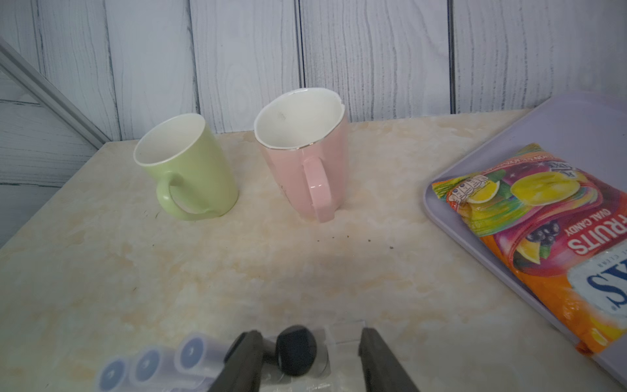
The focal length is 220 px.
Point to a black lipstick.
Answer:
[296,349]

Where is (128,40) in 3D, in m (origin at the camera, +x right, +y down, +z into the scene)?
(-0.284, -0.246, 0.344)

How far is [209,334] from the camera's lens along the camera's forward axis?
0.693ft

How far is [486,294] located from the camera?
0.602 feet

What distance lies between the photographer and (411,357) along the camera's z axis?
0.560 ft

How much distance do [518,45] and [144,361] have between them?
0.448 meters

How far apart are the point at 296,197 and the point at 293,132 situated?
0.213 ft

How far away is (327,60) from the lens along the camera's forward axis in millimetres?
314

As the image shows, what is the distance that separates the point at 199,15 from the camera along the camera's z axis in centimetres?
30.4

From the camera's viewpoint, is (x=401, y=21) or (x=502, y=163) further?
(x=401, y=21)

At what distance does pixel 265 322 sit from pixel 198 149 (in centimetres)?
17.2

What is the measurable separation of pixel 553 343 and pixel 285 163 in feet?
0.769

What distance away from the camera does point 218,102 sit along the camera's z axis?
1.276 feet

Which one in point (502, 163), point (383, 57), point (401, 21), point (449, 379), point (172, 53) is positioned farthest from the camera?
point (172, 53)

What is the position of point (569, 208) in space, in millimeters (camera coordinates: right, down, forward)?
(201, -1, 170)

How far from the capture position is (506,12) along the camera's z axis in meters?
0.250

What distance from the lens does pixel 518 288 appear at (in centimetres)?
17.3

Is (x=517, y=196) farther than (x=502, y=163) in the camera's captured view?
No
